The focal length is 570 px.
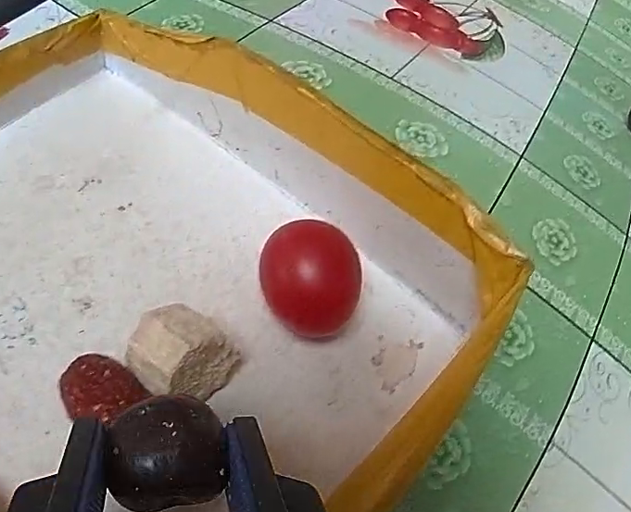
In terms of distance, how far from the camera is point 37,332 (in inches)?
5.96

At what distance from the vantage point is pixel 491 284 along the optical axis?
15.1cm

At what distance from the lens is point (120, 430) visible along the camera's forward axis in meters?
0.11

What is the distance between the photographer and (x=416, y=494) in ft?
0.48

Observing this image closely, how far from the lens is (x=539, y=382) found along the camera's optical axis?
0.573ft

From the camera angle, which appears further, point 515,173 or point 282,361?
point 515,173

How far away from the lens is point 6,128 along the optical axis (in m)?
0.19

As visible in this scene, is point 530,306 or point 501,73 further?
point 501,73

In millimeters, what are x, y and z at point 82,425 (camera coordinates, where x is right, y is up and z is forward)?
(-46, -34, 103)

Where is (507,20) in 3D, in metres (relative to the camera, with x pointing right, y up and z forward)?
(0.125, 0.140, 0.315)

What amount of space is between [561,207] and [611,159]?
0.06m

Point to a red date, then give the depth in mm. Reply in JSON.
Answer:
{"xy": [103, 387], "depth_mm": 130}

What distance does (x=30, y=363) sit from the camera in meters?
0.14

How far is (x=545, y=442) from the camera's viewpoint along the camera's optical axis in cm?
16.3

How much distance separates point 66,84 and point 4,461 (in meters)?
0.15

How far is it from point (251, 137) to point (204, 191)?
0.03 m

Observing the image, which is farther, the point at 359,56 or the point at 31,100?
the point at 359,56
